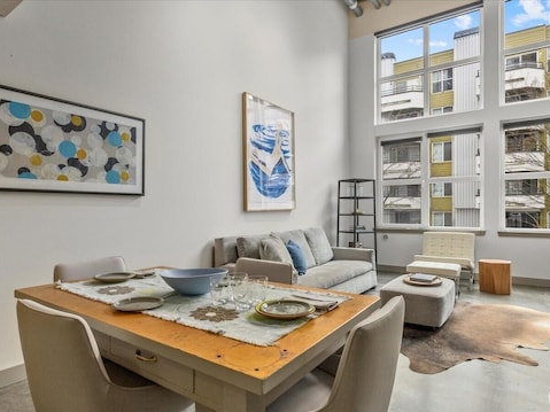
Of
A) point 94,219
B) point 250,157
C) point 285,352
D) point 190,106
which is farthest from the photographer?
point 250,157

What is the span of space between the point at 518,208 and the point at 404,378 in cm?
410

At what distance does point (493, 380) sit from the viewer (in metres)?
2.31

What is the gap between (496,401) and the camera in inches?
81.7

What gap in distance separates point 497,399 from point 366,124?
5009mm

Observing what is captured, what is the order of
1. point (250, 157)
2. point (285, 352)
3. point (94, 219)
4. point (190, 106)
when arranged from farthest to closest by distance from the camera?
point (250, 157), point (190, 106), point (94, 219), point (285, 352)

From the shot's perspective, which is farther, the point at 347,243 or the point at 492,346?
the point at 347,243

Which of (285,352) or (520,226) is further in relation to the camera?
(520,226)

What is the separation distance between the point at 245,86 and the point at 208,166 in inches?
45.4

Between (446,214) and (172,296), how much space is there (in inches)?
211

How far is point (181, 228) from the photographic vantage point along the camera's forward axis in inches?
132

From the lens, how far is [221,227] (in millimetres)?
3798

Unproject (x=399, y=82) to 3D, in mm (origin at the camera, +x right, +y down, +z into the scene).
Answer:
(2163, -2169, 6245)

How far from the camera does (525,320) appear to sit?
3.48m

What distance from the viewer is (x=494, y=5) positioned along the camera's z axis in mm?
5297

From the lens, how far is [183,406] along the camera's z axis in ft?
4.72

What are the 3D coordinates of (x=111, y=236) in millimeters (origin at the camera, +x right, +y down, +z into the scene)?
(-1283, 243, 2780)

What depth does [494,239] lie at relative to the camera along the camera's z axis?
531 cm

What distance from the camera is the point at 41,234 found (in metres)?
2.38

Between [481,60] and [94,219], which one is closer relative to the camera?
[94,219]

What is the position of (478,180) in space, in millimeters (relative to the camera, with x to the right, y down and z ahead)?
(3115, -389, 5499)

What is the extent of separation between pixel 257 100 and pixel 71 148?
2.32 metres

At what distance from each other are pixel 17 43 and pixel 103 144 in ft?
2.64
